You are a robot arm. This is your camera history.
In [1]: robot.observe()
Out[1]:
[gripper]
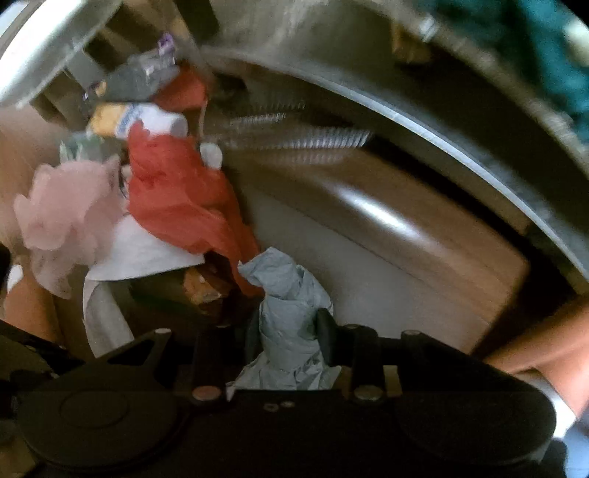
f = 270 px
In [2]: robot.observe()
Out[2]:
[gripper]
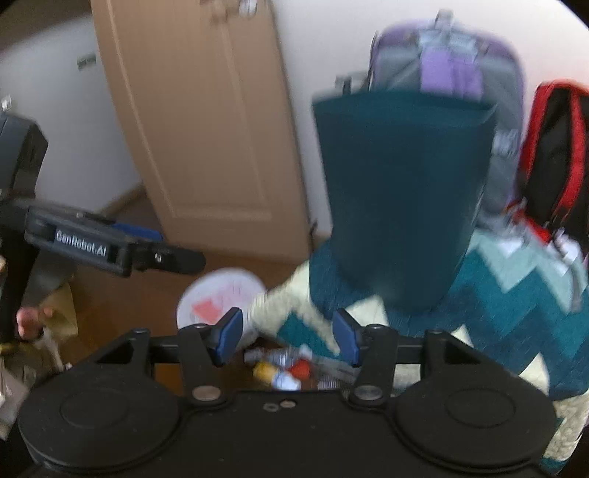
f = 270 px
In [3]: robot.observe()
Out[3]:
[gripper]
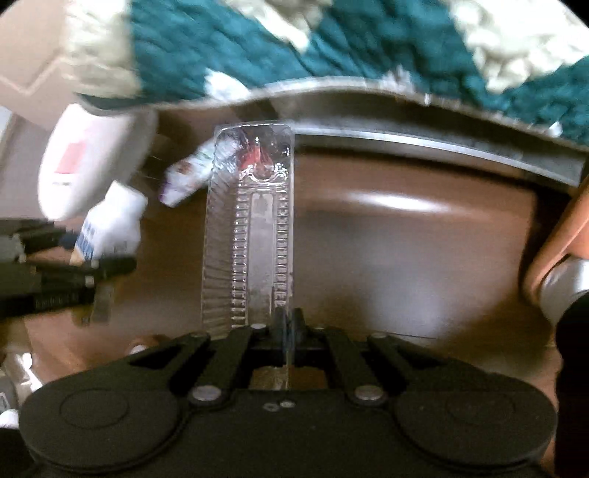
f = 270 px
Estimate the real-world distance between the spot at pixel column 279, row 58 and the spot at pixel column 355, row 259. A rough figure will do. About 26 cm
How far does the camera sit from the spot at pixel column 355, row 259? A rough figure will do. About 36 cm
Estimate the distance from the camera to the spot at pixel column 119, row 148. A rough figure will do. About 28 cm
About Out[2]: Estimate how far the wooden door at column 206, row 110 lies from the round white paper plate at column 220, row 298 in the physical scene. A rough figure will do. About 60 cm
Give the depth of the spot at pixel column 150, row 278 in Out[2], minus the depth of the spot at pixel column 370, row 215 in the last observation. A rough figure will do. 81 cm
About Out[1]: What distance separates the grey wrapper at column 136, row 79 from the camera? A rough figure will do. About 23 cm
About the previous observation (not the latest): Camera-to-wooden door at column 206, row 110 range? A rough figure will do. About 78 cm
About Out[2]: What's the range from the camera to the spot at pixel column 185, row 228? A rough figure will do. About 122 cm
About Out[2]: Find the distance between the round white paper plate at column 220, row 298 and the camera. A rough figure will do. About 77 cm
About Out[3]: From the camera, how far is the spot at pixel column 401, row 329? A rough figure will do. About 33 cm
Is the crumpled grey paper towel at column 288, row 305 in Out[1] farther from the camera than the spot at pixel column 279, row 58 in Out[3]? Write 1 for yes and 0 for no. 0
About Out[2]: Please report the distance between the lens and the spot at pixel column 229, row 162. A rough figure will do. About 90 cm
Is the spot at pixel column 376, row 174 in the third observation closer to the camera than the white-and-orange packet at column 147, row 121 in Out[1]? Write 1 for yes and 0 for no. 0
